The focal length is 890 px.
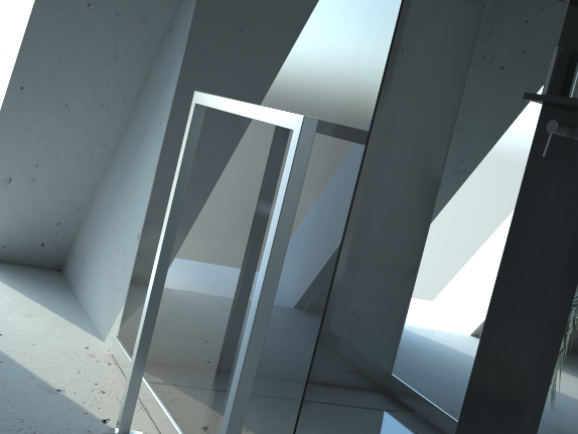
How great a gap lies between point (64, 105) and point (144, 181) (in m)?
0.49

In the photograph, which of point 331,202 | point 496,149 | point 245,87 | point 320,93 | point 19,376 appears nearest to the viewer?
point 331,202

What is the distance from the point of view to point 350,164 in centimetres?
164

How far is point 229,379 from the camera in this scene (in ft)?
6.44

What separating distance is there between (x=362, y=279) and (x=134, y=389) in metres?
1.13

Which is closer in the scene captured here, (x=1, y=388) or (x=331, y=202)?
(x=331, y=202)

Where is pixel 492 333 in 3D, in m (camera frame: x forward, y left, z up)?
(2.68, -0.59, -0.34)

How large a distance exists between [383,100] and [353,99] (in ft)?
4.41

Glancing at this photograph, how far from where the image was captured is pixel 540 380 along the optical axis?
2.52 meters

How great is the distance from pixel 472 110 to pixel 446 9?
0.35 metres

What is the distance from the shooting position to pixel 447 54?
10.0 ft

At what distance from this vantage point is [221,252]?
6.99 ft

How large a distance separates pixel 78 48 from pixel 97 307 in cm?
89

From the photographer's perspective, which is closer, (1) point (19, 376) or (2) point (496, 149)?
(1) point (19, 376)

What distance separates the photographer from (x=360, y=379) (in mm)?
3176

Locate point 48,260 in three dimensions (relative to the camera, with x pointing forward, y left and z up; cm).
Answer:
(364, 99, -18)

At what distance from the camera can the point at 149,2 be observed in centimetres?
280

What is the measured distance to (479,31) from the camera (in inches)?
121

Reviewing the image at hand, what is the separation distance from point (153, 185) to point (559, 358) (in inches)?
49.2

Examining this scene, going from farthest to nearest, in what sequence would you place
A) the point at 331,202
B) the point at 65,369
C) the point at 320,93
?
the point at 65,369, the point at 320,93, the point at 331,202

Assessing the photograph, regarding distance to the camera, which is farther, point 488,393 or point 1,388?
point 488,393

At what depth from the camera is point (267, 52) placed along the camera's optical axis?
6.85 feet

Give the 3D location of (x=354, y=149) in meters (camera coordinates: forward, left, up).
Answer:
(1.64, -0.12, 0.12)
